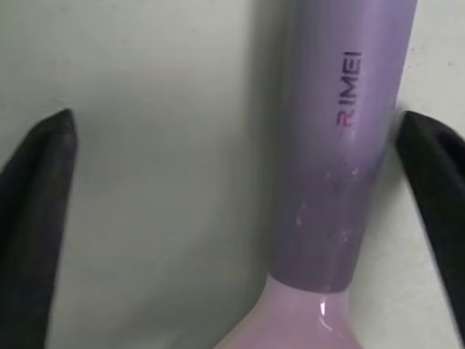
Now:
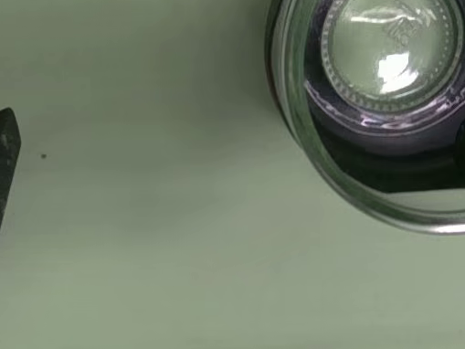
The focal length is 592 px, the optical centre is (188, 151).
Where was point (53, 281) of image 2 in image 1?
out of view
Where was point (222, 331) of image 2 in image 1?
out of view
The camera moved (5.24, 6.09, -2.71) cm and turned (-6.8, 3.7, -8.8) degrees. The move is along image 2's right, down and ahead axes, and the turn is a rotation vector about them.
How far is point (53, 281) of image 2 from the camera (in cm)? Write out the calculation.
In image 1: out of view, so can't triangulate
Depth by eye ≈ 18.7 cm
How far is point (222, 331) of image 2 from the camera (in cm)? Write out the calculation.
In image 1: out of view, so can't triangulate
Depth by eye ≈ 19.1 cm
